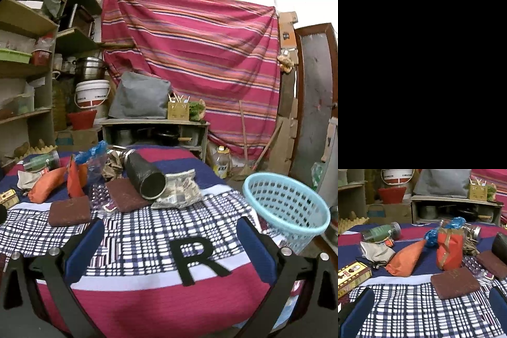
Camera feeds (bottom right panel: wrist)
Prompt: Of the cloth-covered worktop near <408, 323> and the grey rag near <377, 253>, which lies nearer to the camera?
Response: cloth-covered worktop

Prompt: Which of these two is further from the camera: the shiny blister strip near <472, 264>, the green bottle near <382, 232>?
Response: green bottle

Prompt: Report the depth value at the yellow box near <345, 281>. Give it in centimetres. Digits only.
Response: 25.1

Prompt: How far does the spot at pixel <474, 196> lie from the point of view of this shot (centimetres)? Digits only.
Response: 101.0

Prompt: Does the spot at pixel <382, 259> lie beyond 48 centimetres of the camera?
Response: nope

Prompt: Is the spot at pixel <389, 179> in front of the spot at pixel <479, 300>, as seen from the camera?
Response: nope

